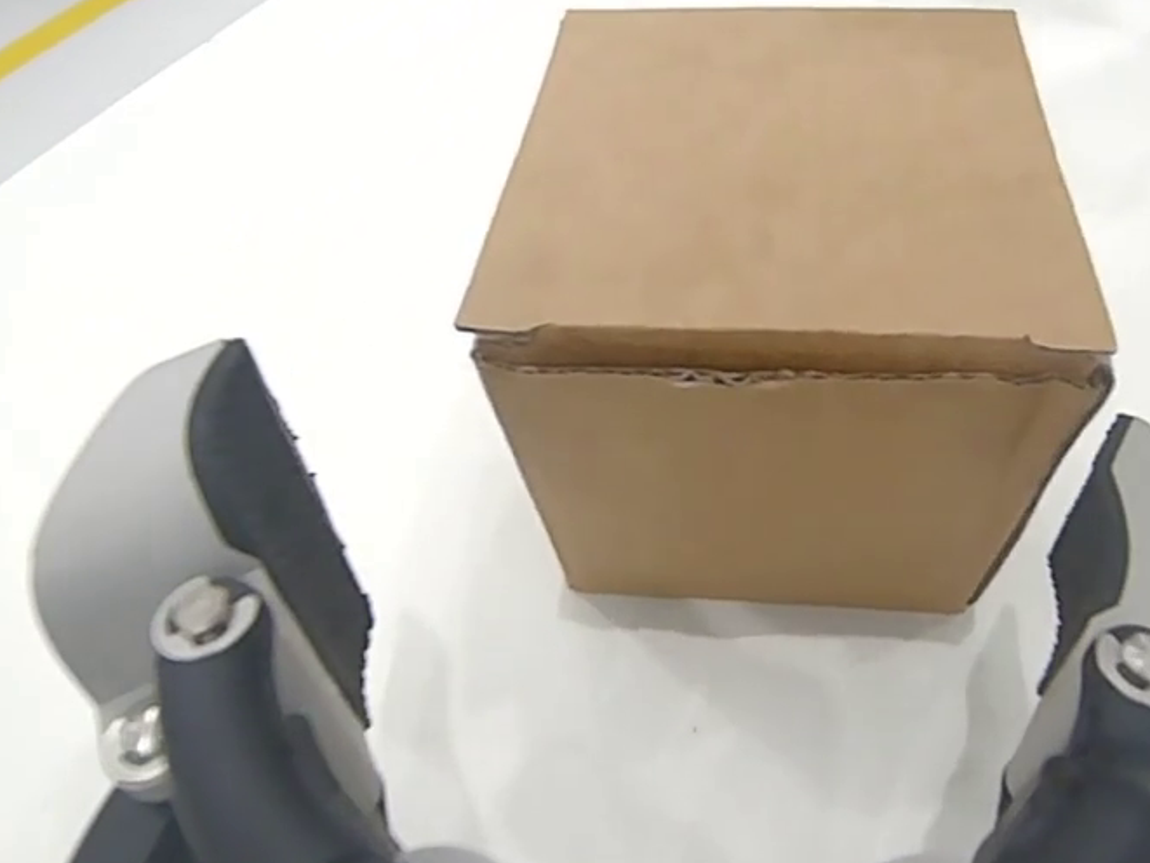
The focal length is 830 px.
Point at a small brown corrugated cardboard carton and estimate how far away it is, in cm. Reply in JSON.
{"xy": [782, 307], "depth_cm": 10.7}
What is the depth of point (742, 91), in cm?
13.4
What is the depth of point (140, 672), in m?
0.084
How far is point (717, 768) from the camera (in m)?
0.156
